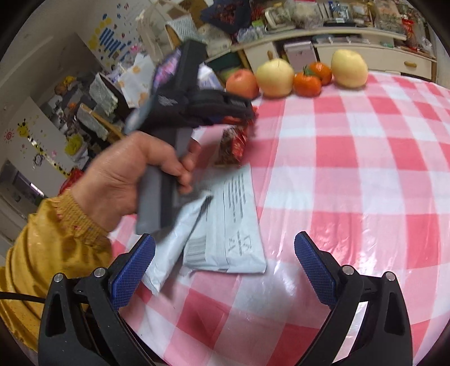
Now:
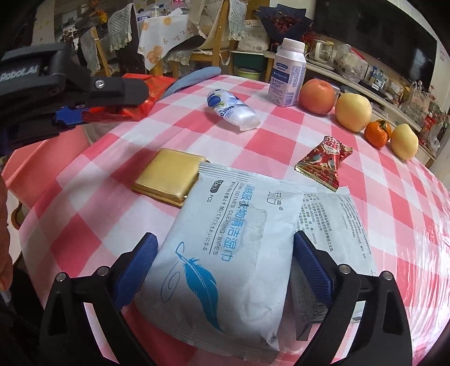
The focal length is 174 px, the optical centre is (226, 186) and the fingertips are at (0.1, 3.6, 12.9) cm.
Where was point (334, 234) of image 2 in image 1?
[211, 214]
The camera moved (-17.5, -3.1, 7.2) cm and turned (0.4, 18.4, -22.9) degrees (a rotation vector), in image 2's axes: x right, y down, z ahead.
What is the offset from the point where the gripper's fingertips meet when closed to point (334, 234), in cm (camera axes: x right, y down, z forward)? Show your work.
Same point in image 1: (211, 214)
Lens distortion: too large to triangulate
Estimated depth ≈ 11.5 cm
Right of the camera ≈ 8.7 cm
Down from the camera ≈ 3.8 cm
From the fingertips = (right, down, depth) - fingertips = (8.7, 3.8, 11.5) - (0.1, 3.6, 12.9) = (8.6, 0.2, -1.4) cm
Between the fingers? no
